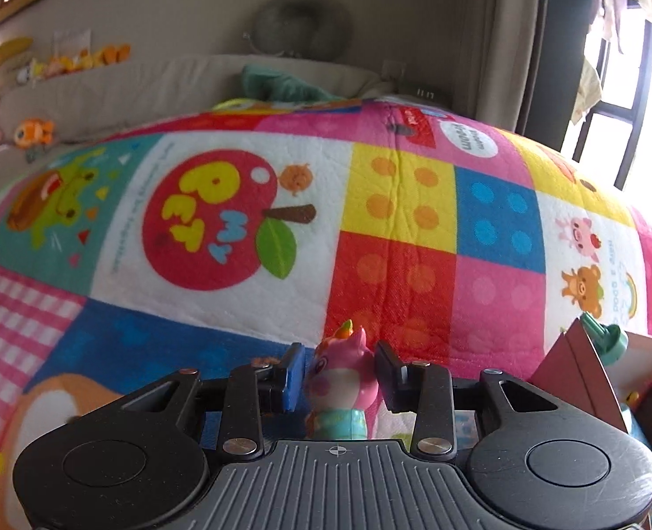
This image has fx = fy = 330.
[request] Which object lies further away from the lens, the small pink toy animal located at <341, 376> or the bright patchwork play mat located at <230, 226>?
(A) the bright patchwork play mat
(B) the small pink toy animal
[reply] A
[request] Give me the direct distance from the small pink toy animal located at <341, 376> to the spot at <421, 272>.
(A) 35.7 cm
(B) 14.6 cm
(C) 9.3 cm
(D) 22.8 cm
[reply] B
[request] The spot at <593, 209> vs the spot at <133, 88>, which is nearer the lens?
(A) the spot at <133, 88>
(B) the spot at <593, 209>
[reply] B
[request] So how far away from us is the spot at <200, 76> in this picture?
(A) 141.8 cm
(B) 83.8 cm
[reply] B
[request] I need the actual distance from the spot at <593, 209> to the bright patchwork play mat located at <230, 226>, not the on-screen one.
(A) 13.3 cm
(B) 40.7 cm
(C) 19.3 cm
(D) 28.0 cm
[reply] B
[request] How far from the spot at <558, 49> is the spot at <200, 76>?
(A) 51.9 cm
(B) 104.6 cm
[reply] B
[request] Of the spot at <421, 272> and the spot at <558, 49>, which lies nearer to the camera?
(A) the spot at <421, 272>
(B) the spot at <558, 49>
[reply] A
